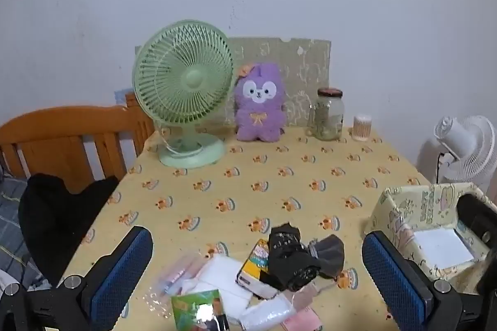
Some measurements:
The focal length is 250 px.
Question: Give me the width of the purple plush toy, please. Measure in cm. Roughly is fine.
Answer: 13 centimetres.

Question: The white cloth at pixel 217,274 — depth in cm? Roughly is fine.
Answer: 28 centimetres.

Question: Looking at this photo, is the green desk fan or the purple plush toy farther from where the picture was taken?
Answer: The purple plush toy.

